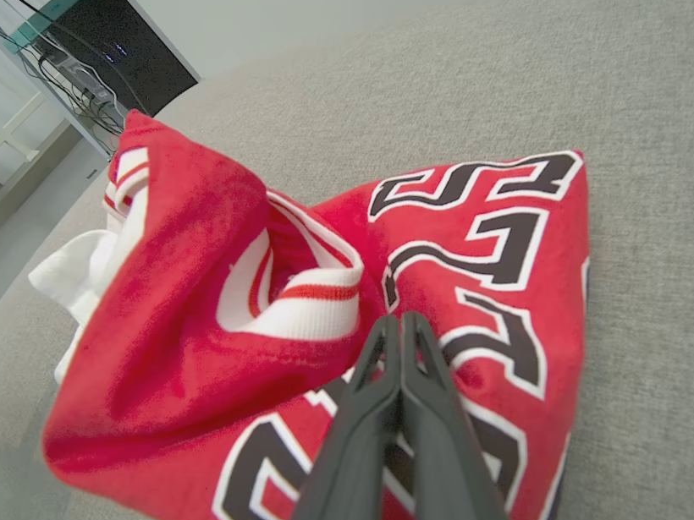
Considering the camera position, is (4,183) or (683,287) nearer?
(683,287)

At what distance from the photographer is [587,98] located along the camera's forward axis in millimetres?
169

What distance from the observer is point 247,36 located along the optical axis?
2.627 feet

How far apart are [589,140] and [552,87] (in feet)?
0.149

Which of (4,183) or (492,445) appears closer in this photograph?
(492,445)

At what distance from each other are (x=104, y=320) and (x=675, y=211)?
168 millimetres

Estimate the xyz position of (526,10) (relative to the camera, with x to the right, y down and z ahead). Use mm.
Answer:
(112, -157, 245)

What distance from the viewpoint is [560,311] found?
0.092 meters

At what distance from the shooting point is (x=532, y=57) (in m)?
0.208

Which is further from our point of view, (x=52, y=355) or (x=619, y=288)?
(x=52, y=355)

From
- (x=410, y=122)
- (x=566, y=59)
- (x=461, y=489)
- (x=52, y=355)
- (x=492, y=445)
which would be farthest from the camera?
(x=52, y=355)

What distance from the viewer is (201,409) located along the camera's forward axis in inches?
3.89

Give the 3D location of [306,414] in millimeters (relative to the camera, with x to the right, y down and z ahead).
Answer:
(-8, 33, 91)

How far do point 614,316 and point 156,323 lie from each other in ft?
0.409

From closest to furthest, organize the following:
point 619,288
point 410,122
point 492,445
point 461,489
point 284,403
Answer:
point 461,489 < point 492,445 < point 284,403 < point 619,288 < point 410,122

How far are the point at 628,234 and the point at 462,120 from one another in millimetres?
107

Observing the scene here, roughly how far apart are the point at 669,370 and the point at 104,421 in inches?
5.49

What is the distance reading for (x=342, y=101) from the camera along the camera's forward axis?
11.32 inches

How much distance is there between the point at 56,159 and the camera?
69.91 inches

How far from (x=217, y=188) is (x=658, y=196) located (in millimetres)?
140

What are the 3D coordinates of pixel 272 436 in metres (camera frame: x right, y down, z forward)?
(-0.015, 0.037, 0.090)

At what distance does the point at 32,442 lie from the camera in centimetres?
26.5

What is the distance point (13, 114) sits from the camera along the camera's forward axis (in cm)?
176.8
